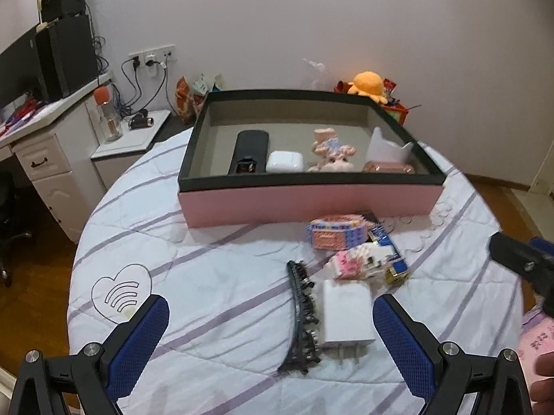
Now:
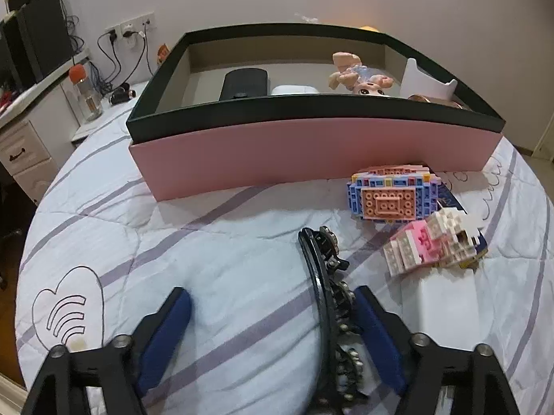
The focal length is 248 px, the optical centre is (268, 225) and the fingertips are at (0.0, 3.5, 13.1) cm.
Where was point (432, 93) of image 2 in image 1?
[388, 157]
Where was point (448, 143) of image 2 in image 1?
[393, 197]
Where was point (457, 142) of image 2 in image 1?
[401, 196]
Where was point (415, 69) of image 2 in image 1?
[378, 137]
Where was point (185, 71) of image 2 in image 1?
[207, 128]
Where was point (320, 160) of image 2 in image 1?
[295, 210]
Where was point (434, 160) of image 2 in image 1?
[381, 209]
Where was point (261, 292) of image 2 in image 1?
[251, 284]
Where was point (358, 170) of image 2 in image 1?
[317, 217]
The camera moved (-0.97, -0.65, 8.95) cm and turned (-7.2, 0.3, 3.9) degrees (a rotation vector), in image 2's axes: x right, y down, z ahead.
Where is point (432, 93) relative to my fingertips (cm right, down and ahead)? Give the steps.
Match in image 1: (388, 157)
Lens distortion: too large to triangulate
Depth ≈ 16.2 cm
Right of the camera ≈ 14.8 cm
Down from the camera ≈ -11.9 cm
From the fingertips = (right, down, depth) - fingertips = (14.8, -11.9, 16.2) - (0.0, 3.5, 13.1) = (14.8, -15.4, 3.1) cm
Between the fingers? no
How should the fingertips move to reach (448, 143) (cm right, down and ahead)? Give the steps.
Match in image 1: (393, 197)
Lens distortion: too large to triangulate
Depth ≈ 13.8 cm
Right of the camera ≈ 13.1 cm
Down from the camera ≈ -6.0 cm
From the fingertips = (right, down, depth) - fingertips = (13.1, -6.0, 13.8) - (0.0, 3.5, 13.1) = (13.1, -9.5, 0.7) cm
Between the fingers? no
